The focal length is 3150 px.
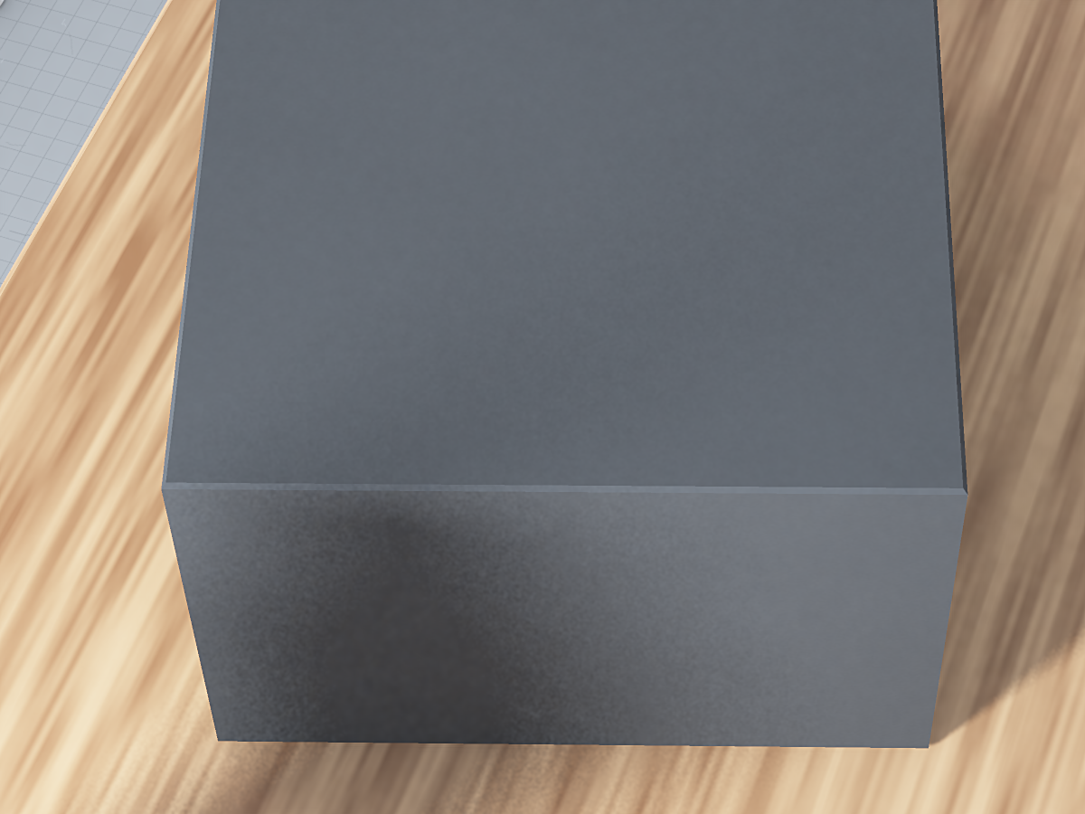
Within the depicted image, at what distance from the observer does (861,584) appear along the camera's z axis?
1.792ft

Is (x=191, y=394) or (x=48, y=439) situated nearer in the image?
(x=191, y=394)

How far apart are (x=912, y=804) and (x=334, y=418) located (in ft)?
0.452

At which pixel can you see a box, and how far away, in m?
(570, 373), 0.538 m

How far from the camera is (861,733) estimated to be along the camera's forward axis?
589 millimetres

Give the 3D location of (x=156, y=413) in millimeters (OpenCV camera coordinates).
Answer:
(-79, 1, 643)

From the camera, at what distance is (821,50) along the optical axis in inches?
22.76

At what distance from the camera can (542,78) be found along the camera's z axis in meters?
0.576

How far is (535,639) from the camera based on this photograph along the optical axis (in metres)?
0.564

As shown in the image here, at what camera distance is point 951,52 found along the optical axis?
2.275ft

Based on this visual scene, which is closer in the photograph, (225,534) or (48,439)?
(225,534)

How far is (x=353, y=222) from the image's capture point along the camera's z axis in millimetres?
558

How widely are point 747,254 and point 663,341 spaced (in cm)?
2.4

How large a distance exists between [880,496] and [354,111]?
0.405ft

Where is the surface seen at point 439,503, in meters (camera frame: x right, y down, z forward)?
(-0.017, 0.016, 0.528)

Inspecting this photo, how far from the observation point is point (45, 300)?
660 mm

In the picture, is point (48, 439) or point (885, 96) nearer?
point (885, 96)

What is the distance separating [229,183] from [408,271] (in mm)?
39
